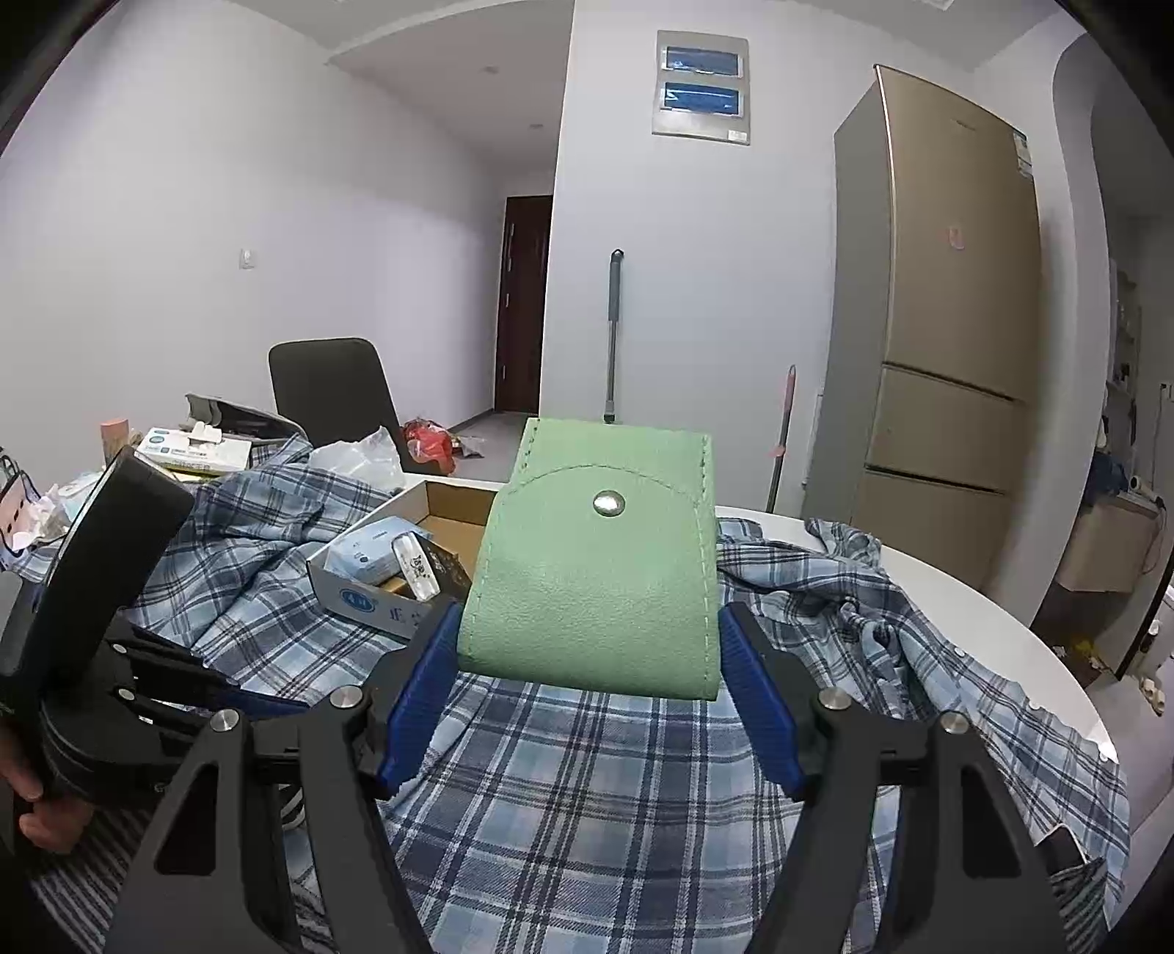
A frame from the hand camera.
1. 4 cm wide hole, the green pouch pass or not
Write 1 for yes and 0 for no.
0
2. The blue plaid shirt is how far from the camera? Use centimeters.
17.2
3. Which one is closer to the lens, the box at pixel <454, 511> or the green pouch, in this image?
green pouch
